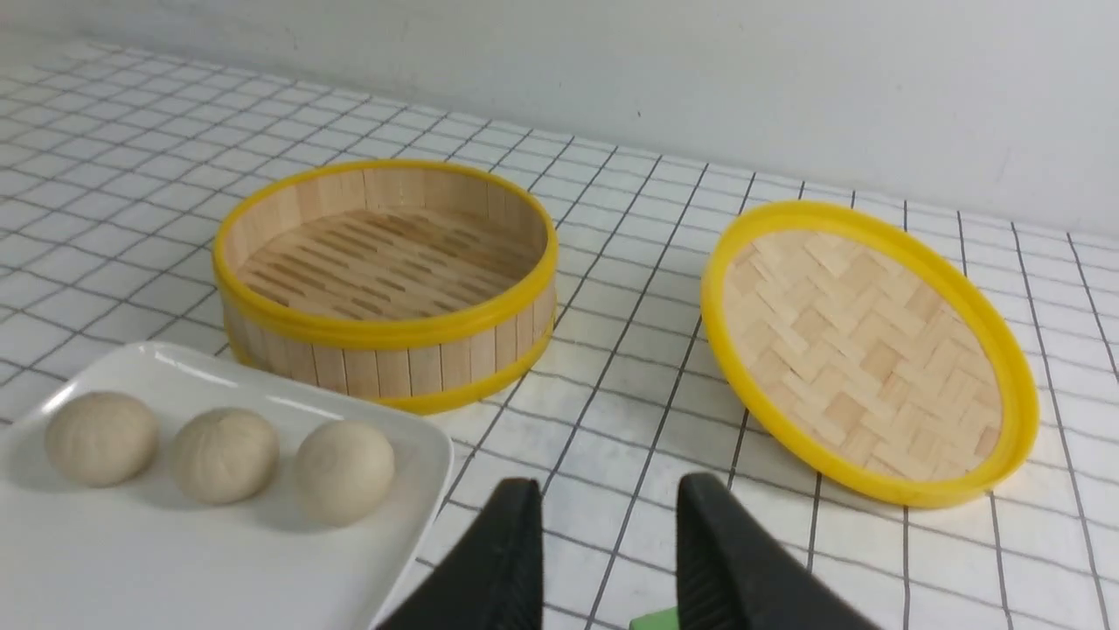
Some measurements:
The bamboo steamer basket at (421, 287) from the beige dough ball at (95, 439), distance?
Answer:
21.1cm
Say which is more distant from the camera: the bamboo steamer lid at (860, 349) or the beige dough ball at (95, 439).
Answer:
The bamboo steamer lid
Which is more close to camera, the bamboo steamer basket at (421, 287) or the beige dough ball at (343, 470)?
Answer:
The beige dough ball
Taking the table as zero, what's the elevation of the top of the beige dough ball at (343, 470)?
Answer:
5.2cm
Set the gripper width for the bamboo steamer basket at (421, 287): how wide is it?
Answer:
20.3cm
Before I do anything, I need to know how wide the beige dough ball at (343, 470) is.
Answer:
4.8cm
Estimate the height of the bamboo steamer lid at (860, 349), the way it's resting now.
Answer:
8.4cm
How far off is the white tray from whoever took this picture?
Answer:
38.7cm
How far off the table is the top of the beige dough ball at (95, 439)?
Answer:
5.0cm
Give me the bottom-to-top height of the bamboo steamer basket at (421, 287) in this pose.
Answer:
6.8cm
